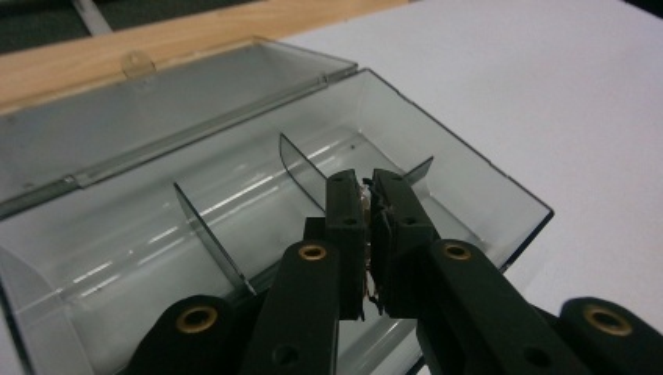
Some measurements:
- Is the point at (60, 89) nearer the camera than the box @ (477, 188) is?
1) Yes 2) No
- 2
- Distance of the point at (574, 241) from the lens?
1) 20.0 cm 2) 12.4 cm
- 1
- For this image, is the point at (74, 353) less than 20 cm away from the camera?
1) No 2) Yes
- 2
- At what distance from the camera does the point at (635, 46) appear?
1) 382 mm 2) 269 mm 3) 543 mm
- 1
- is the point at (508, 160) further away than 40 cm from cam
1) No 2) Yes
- 1
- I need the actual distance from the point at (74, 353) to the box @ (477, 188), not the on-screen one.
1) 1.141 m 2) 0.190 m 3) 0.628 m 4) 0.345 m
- 2
